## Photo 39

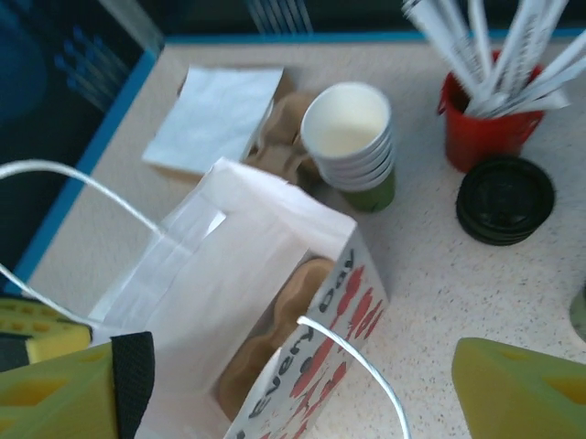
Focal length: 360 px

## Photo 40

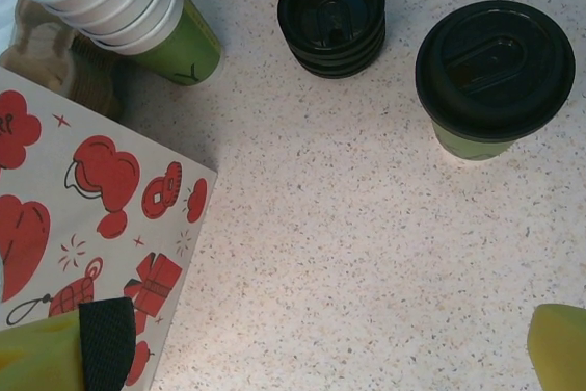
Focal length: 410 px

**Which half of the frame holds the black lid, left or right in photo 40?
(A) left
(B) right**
(B) right

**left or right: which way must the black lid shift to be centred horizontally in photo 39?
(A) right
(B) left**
(B) left

